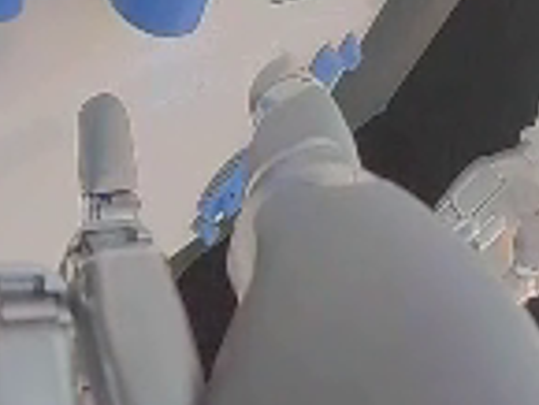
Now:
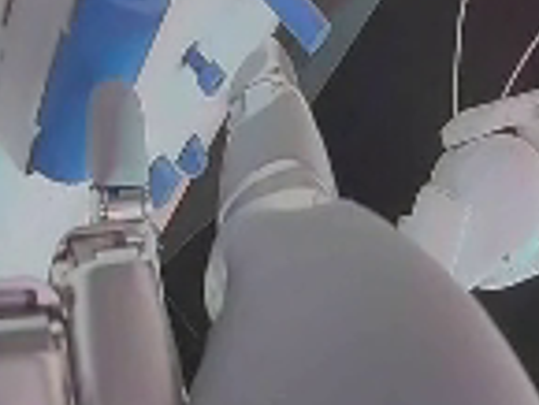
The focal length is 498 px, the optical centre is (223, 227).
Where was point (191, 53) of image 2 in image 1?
out of view
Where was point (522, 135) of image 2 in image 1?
out of view
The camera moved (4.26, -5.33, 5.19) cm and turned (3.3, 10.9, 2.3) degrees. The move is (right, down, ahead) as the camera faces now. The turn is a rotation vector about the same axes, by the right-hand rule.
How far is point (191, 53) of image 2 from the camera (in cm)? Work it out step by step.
Same point in image 1: out of view, so can't triangulate
Estimated depth ≈ 23.6 cm
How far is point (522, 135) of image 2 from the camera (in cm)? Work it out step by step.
Same point in image 1: out of view, so can't triangulate
Estimated depth ≈ 31.0 cm
